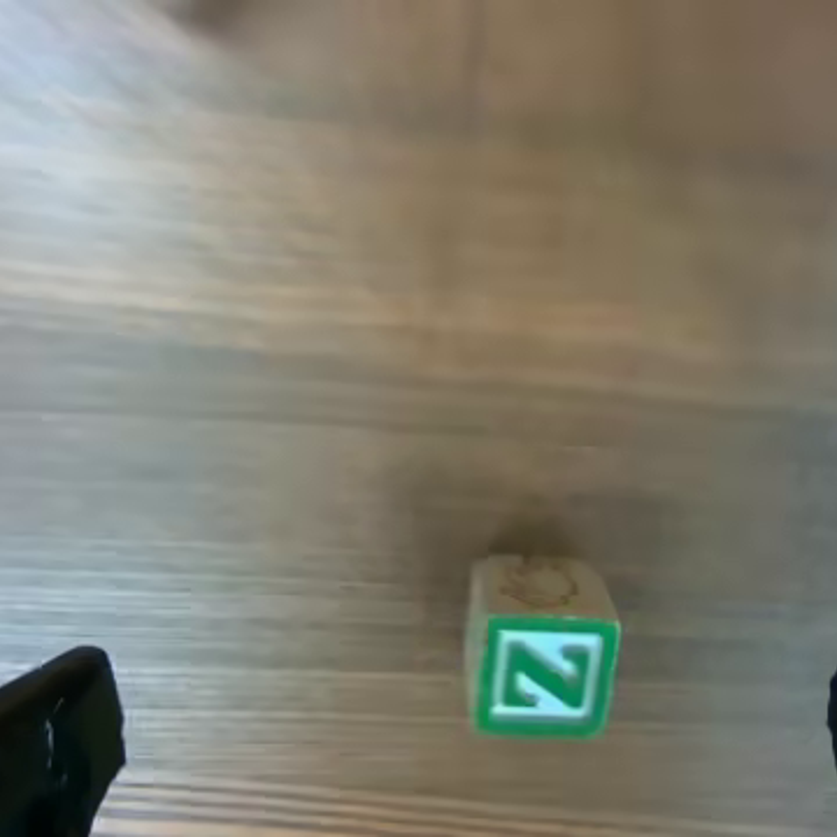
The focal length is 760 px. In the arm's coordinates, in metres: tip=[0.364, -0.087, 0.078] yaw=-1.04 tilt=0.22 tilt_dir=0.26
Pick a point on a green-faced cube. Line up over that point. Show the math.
Green-faced cube: at (542, 617)
Where the gripper would land: (465, 471)
Error right in the image ≈ 0.016 m
Error up in the image ≈ -0.024 m
Image right, in the arm's axes = (cos(yaw), sin(yaw)) = (cos(-1.04), sin(-1.04)) = (0.506, -0.862)
Image up, in the arm's axes = (-sin(yaw), cos(yaw)) = (0.862, 0.506)
Move = error right × image right + error up × image up = 0.016 × (0.506, -0.862) + (-0.024) × (0.862, 0.506) = (-0.013, -0.026) m
New position = tip + move = (0.364, -0.087) + (-0.013, -0.026) = (0.351, -0.113) m
Length of the move = √((-0.013)² + (-0.026)²) = 0.029 m
Lined up before the move (within 0.02 m)? 0.029 ≥ 0.02, so no
